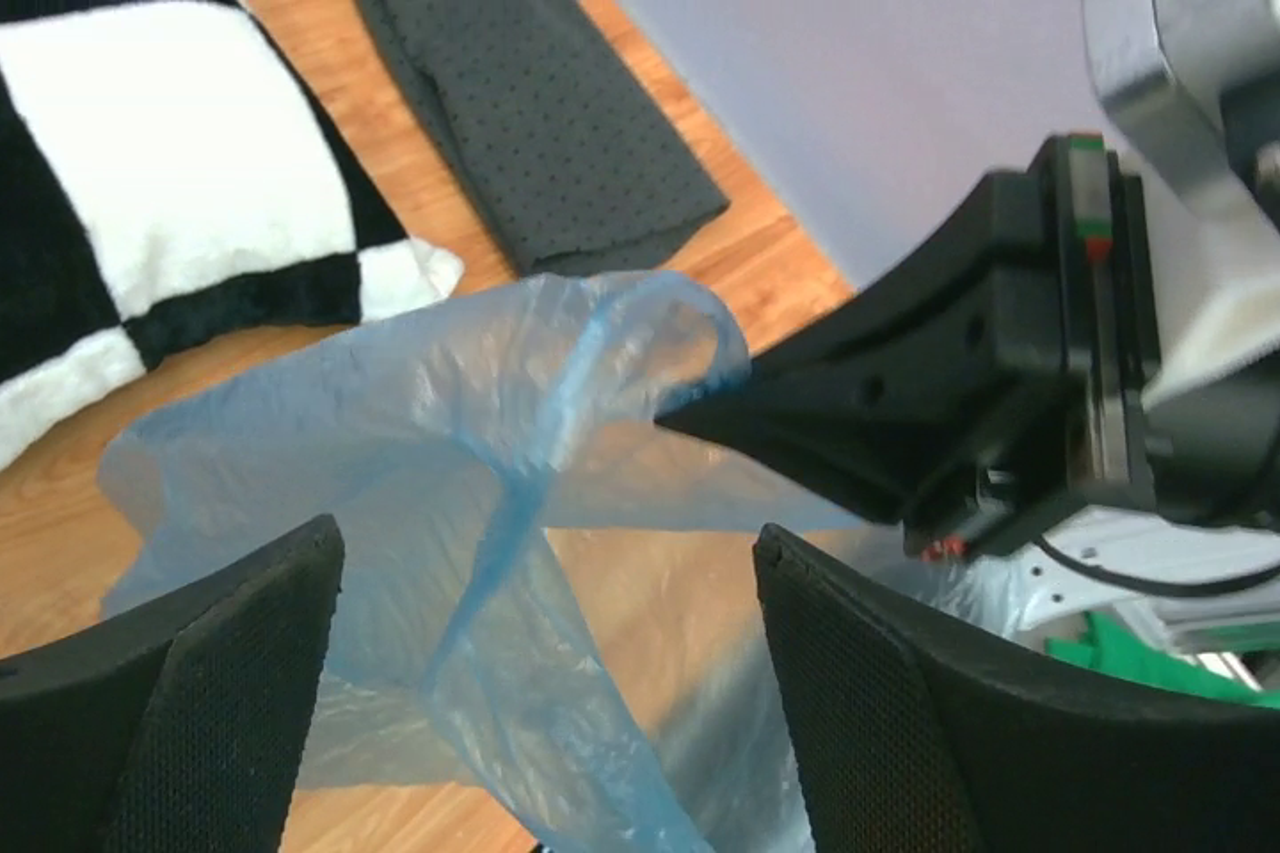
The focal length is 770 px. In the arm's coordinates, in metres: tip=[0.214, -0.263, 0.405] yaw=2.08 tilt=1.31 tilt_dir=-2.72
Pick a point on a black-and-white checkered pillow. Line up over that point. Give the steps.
Black-and-white checkered pillow: pixel (80, 196)
Going straight down, the gripper lands at: (357, 696)
Gap right in the image ≈ -0.178 m
Gap up in the image ≈ 0.213 m
Image right, in the arm's axes = (cos(yaw), sin(yaw)) = (cos(2.08), sin(2.08)) = (-0.487, 0.873)
Image up, in the arm's axes = (-sin(yaw), cos(yaw)) = (-0.873, -0.487)
Move = gap right × image right + gap up × image up = -0.178 × (-0.487, 0.873) + 0.213 × (-0.873, -0.487) = (-0.099, -0.259) m
New position = tip + move = (0.214, -0.263) + (-0.099, -0.259) = (0.115, -0.522) m
Length of the move = √((-0.099)² + (-0.259)²) = 0.277 m
Already lined up (within 0.02 m)? 0.277 ≥ 0.02, so no
